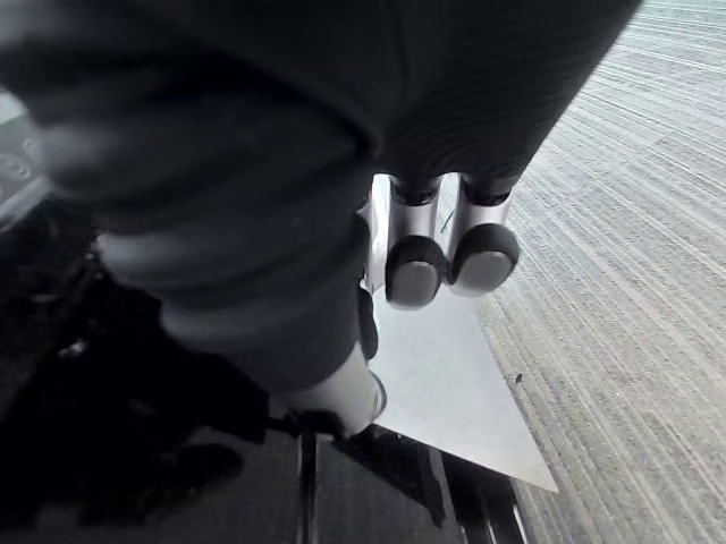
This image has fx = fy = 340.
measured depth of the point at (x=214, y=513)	15 centimetres.
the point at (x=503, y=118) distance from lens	7 centimetres.
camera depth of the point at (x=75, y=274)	16 centimetres.
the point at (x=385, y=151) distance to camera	8 centimetres.
